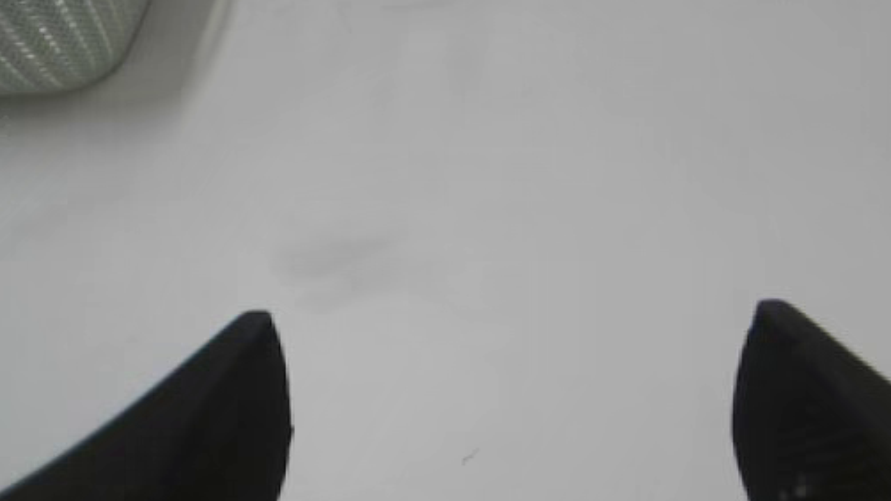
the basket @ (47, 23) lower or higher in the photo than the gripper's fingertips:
Higher
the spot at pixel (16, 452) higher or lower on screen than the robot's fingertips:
Lower
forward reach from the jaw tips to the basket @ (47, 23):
25.2 cm
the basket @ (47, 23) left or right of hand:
Left
